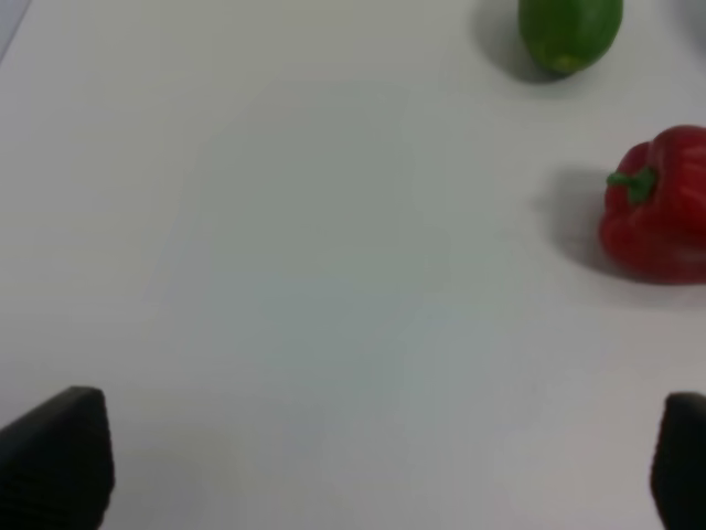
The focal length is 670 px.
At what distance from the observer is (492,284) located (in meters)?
0.400

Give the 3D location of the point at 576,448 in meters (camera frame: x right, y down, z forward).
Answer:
(0.114, 0.094, 0.355)

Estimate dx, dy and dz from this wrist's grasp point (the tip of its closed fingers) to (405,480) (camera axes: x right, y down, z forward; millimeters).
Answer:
(20, 78, 220)

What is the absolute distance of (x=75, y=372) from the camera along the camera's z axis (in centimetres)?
36.4

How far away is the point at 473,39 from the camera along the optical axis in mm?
492

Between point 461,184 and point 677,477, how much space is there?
0.329m

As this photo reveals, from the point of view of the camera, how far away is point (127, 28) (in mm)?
477

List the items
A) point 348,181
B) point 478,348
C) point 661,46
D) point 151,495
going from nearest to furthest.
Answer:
1. point 151,495
2. point 478,348
3. point 348,181
4. point 661,46

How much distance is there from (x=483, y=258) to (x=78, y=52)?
1.015ft

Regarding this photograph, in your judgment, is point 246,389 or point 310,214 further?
point 310,214

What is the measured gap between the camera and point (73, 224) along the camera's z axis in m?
0.403

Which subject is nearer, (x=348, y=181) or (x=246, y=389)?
(x=246, y=389)

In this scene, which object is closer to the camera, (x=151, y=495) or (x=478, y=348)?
(x=151, y=495)

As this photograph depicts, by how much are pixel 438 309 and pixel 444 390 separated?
0.159 feet

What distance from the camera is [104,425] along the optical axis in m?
0.123

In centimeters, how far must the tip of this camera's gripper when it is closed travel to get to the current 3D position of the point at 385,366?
25.1

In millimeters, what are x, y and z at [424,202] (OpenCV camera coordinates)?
(41, -42, 423)

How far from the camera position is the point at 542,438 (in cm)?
35.7

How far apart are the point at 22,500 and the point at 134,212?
0.333 meters

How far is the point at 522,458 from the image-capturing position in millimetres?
351

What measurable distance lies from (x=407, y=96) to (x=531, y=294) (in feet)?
0.537

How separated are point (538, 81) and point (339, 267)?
0.205m

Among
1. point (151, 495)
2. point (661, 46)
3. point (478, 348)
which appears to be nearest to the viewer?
point (151, 495)

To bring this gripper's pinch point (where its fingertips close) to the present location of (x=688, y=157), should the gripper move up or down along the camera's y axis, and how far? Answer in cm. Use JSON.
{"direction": "up", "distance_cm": 8.6}

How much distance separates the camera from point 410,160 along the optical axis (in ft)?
1.436

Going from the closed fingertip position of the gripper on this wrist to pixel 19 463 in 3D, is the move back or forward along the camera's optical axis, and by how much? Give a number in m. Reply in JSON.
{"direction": "back", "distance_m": 0.029}

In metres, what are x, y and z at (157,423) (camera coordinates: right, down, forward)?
(-0.106, 0.081, 0.354)
